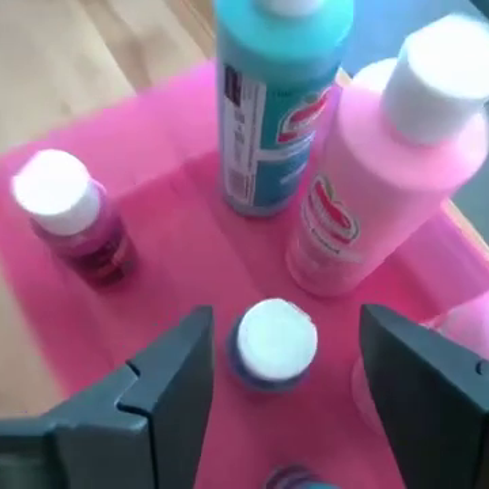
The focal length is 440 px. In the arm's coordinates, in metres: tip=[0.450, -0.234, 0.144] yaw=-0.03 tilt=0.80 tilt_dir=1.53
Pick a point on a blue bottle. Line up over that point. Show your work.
Blue bottle: at (273, 344)
Going straight down, the gripper lands at: (283, 351)
Offset right in the picture ~ -0.004 m
Offset up in the picture ~ 0.003 m
Picture right, in the arm's axes = (cos(yaw), sin(yaw)) = (cos(-0.03), sin(-0.03)) = (1.000, -0.030)
Picture up, in the arm's axes = (-sin(yaw), cos(yaw)) = (0.030, 1.000)
Move = offset right * picture right + offset up * picture up = -0.004 * (1.000, -0.030) + 0.003 * (0.030, 1.000) = (-0.004, 0.003) m
Target = tip + move = (0.450, -0.234) + (-0.004, 0.003) = (0.446, -0.231) m
Length of the move = sqrt((-0.004)**2 + 0.003**2) = 0.005 m
Lined up before the move (within 0.02 m)? 0.005 < 0.02, so yes
